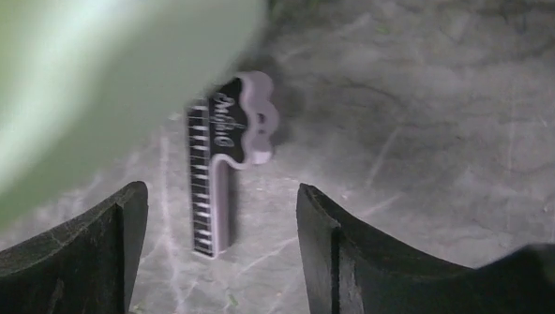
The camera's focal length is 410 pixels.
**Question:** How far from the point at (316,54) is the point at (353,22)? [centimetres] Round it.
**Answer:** 2

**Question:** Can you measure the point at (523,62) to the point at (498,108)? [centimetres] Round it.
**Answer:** 2

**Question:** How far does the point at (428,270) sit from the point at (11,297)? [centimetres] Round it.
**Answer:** 7

